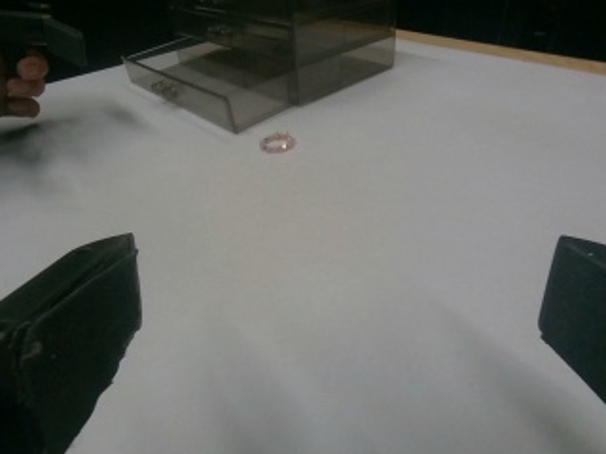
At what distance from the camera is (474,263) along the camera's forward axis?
7.99 inches

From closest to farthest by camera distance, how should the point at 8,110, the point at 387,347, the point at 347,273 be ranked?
the point at 387,347 → the point at 347,273 → the point at 8,110

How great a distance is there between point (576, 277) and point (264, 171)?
232 mm

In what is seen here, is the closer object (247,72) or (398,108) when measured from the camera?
(398,108)

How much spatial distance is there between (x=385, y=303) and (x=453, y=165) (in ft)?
0.432

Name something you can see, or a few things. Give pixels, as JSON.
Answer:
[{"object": "smoky clear drawer box", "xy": [294, 36]}, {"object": "small pink beaded ring", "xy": [277, 142]}]

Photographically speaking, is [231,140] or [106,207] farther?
[231,140]

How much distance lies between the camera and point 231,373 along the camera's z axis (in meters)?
0.167

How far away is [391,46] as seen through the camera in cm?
41.9

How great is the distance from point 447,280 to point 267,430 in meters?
0.106

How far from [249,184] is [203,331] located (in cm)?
12.2

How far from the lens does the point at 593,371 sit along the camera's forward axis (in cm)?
7.9

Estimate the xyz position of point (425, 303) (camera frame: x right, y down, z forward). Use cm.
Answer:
(5.5, 3.5, 18.7)

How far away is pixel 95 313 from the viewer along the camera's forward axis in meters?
0.071

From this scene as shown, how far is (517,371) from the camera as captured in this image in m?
0.157

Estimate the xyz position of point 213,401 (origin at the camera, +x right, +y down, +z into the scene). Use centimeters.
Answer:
(-3.5, 6.8, 15.8)

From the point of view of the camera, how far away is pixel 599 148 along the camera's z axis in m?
0.276

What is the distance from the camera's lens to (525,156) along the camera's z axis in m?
0.278
